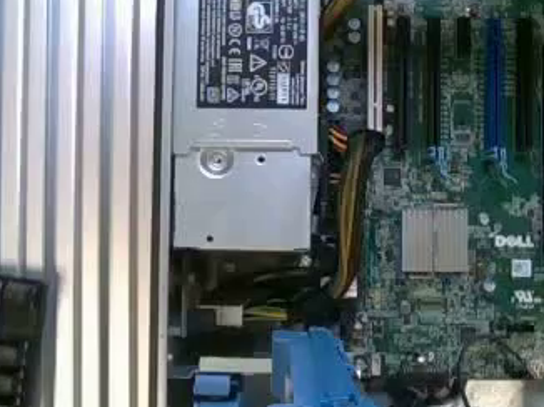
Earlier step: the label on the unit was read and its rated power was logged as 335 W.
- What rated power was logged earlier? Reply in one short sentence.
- The rated power was logged as 335 W.
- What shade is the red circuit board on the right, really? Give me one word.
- Green
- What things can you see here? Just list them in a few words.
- Circuit board, power supply, cables, heatsink, blue plastic parts, ridged metal
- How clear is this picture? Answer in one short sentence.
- It's a bit soft and grainy, with bright glare on the ridged metal at the left.
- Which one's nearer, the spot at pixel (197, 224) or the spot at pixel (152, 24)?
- the spot at pixel (197, 224)
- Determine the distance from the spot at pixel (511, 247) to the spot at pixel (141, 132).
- 10.5 in
